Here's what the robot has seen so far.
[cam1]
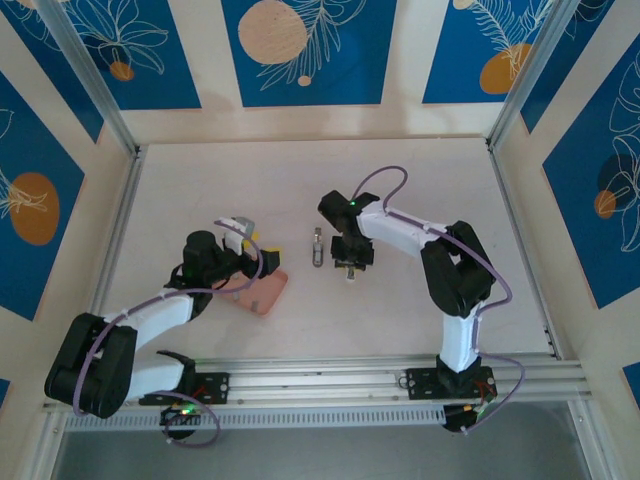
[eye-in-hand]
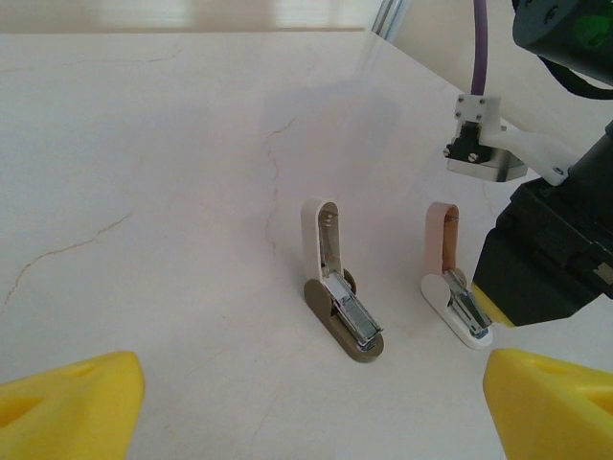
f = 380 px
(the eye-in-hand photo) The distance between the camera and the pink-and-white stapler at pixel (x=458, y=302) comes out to 28.5 centimetres.
